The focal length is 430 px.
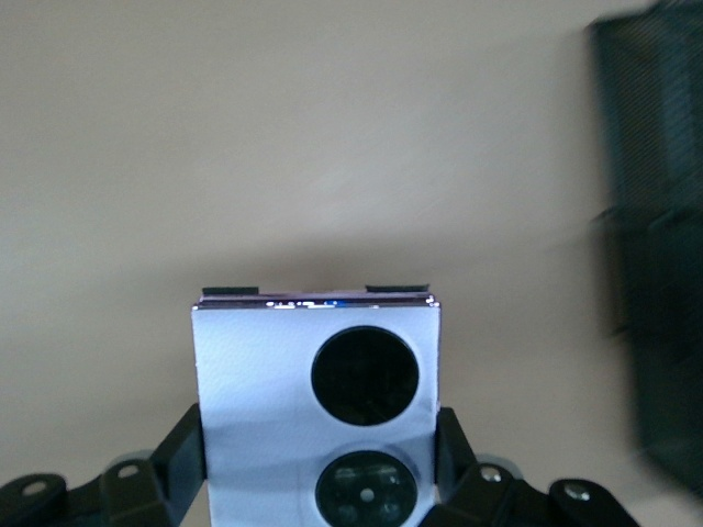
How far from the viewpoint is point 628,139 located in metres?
0.297

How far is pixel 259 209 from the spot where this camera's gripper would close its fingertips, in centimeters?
18.1

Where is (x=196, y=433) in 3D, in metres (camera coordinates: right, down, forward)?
(-0.051, 0.054, 0.135)

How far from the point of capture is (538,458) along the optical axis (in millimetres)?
327

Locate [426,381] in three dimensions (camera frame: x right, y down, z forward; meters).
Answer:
(0.023, 0.037, 0.133)

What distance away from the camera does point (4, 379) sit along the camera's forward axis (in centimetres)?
30.9

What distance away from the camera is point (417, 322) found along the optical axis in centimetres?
13.0

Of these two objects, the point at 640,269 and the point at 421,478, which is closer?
the point at 421,478

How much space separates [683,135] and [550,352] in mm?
168

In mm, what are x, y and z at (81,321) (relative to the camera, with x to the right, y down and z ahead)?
(-199, 41, 307)

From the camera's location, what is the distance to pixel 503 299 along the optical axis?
31.4cm

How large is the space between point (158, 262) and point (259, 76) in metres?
0.151

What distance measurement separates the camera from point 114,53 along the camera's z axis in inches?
11.47

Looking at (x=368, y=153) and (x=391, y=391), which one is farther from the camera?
(x=368, y=153)

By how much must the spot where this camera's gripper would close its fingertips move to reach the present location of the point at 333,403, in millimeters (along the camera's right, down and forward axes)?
(4, -16, -30)

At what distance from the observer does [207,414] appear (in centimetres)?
13.6

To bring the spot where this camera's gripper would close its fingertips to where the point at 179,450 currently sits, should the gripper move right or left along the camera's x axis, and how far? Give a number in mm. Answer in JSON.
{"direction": "left", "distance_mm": 40}

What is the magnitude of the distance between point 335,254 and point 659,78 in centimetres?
24.5

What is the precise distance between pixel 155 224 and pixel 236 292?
0.196 meters

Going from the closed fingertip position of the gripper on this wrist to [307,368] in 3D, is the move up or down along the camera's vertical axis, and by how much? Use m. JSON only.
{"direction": "up", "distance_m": 0.028}

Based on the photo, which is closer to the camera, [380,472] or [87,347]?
[380,472]

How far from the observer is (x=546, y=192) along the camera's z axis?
30.8 cm

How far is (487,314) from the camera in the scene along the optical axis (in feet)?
1.033

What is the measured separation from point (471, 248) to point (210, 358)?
0.224 meters

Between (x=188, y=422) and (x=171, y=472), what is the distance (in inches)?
0.85
